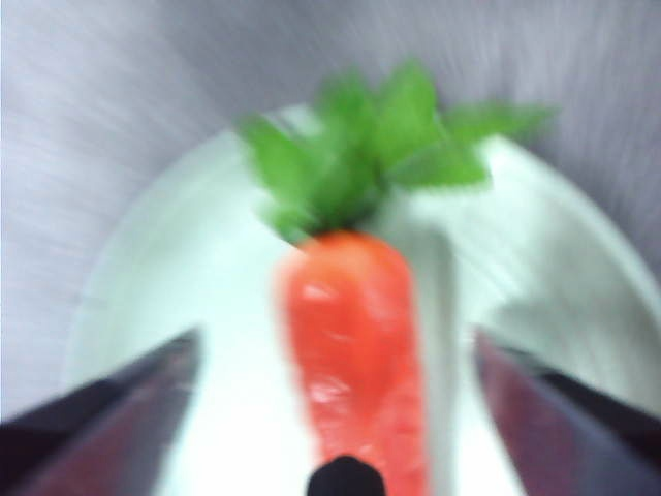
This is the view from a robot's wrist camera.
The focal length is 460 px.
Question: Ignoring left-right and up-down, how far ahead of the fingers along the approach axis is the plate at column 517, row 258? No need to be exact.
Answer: about 24 millimetres

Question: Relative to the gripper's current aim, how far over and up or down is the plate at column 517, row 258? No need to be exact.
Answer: right: 58 millimetres, then up: 14 millimetres

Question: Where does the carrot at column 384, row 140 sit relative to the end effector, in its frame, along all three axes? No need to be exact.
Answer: right: 13 millimetres, then up: 53 millimetres, then forward: 18 millimetres

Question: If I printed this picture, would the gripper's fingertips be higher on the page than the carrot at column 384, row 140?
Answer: no

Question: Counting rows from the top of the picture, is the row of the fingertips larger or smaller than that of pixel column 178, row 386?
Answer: smaller

